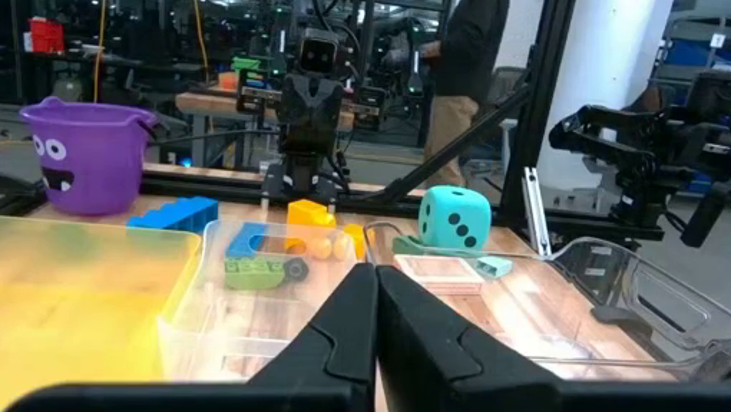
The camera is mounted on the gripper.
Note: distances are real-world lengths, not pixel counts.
The direct distance between point x=48, y=65 and point x=585, y=45 works out to 5.06 m.
Depth-wise, point x=148, y=33 exceeds point x=234, y=322 by 3.86 m.
Measured from the camera, point x=638, y=9 is 4.02 m away.
Point x=585, y=45 has a depth from the camera of 4.46 m.
From where the picture was taken, point x=234, y=2 is about 4.35 m away.
Depth comparison of point x=287, y=307 and point x=48, y=65: the farther is point x=48, y=65.
